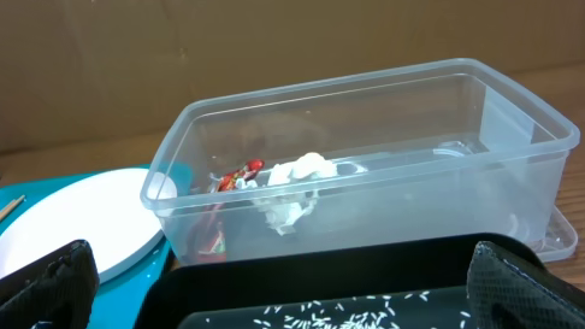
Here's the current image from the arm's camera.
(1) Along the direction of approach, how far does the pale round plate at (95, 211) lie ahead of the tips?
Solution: 0.292 meters
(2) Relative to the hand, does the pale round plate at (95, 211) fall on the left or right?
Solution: left
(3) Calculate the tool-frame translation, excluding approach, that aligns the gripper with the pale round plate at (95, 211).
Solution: left: 0.216 meters, down: 0.213 meters
